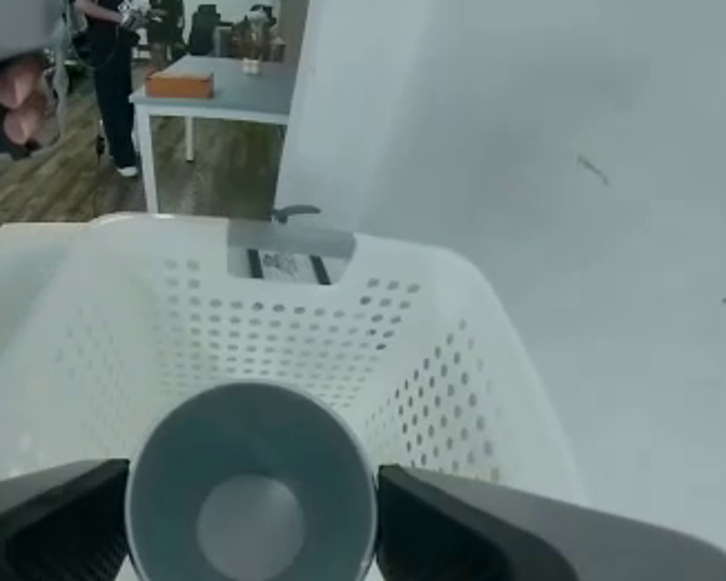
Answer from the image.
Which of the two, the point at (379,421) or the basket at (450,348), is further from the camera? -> point at (379,421)
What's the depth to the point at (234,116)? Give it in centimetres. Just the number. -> 113.2
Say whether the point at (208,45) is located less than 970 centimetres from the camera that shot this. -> yes
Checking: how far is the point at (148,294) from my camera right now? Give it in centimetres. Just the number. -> 19.8
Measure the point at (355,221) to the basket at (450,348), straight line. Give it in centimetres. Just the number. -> 82.4
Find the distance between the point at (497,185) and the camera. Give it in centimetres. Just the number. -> 48.8
